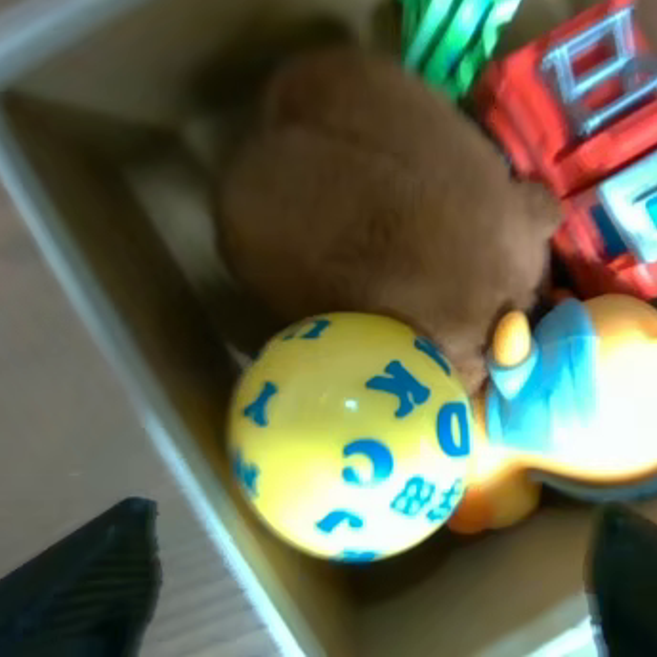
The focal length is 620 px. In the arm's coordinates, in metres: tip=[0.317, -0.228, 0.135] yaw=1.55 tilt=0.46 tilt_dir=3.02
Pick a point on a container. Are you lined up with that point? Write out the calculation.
Container: at (56, 239)
Going straight down, the gripper lands at: (352, 465)
Offset right in the picture ≈ -0.066 m
Offset up in the picture ≈ 0.050 m
Picture right, in the arm's axes = (cos(yaw), sin(yaw)) = (cos(1.55), sin(1.55)) = (0.021, 1.000)
Picture up, in the arm's axes = (-sin(yaw), cos(yaw)) = (-1.000, 0.021)
Move = offset right · picture right + offset up · picture up = -0.066 · (0.021, 1.000) + 0.050 · (-1.000, 0.021) = (-0.051, -0.065) m
Goal = tip + move = (0.317, -0.228) + (-0.051, -0.065) = (0.266, -0.293) m
Length of the move = √((-0.051)² + (-0.065)²) = 0.083 m
Lined up (within 0.02 m)? 0.083 ≥ 0.02, so no
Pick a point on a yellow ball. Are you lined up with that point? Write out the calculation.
Yellow ball: at (350, 438)
Going straight down, the gripper lands at: (352, 465)
Offset right in the picture ≈ 0.000 m
Offset up in the picture ≈ 0.006 m
Picture right, in the arm's axes = (cos(yaw), sin(yaw)) = (cos(1.55), sin(1.55)) = (0.021, 1.000)
Picture up, in the arm's axes = (-sin(yaw), cos(yaw)) = (-1.000, 0.021)
Move = offset right · picture right + offset up · picture up = 0.000 · (0.021, 1.000) + 0.006 · (-1.000, 0.021) = (-0.006, 0.000) m
Goal = tip + move = (0.317, -0.228) + (-0.006, 0.000) = (0.311, -0.228) m
Length of the move = √((-0.006)² + 0.000²) = 0.006 m
Lined up (within 0.02 m)? 0.006 < 0.02, so yes
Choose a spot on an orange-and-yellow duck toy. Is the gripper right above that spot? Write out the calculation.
Orange-and-yellow duck toy: at (608, 400)
Going straight down, the gripper lands at: (352, 465)
Offset right in the picture ≈ 0.068 m
Offset up in the picture ≈ 0.012 m
Picture right, in the arm's axes = (cos(yaw), sin(yaw)) = (cos(1.55), sin(1.55)) = (0.021, 1.000)
Picture up, in the arm's axes = (-sin(yaw), cos(yaw)) = (-1.000, 0.021)
Move = offset right · picture right + offset up · picture up = 0.068 · (0.021, 1.000) + 0.012 · (-1.000, 0.021) = (-0.011, 0.068) m
Goal = tip + move = (0.317, -0.228) + (-0.011, 0.068) = (0.306, -0.160) m
Length of the move = √((-0.011)² + 0.068²) = 0.069 m
Lined up (within 0.02 m)? 0.069 ≥ 0.02, so no
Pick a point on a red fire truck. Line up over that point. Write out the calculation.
Red fire truck: at (627, 144)
Going straight down, the gripper lands at: (352, 465)
Offset right in the picture ≈ 0.077 m
Offset up in the picture ≈ 0.083 m
Picture right, in the arm's axes = (cos(yaw), sin(yaw)) = (cos(1.55), sin(1.55)) = (0.021, 1.000)
Picture up, in the arm's axes = (-sin(yaw), cos(yaw)) = (-1.000, 0.021)
Move = offset right · picture right + offset up · picture up = 0.077 · (0.021, 1.000) + 0.083 · (-1.000, 0.021) = (-0.081, 0.079) m
Goal = tip + move = (0.317, -0.228) + (-0.081, 0.079) = (0.236, -0.149) m
Length of the move = √((-0.081)² + 0.079²) = 0.113 m
Already lined up (within 0.02 m)? 0.113 ≥ 0.02, so no
